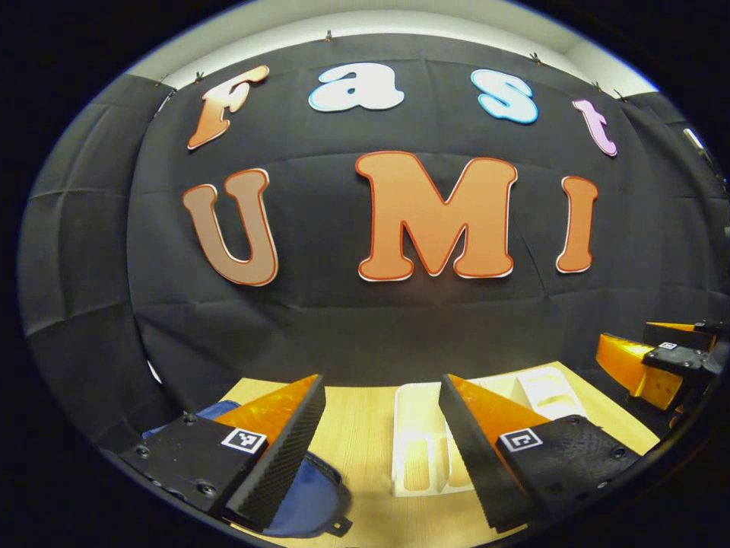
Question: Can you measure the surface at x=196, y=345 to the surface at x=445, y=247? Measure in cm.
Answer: 83.5

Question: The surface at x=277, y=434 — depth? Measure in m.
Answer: 0.075

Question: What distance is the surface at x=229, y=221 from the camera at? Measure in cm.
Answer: 53.1

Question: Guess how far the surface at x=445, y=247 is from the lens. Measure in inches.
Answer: 19.9

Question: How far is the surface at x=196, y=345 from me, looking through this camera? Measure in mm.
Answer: 649

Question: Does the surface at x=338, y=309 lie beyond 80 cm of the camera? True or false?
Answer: False.

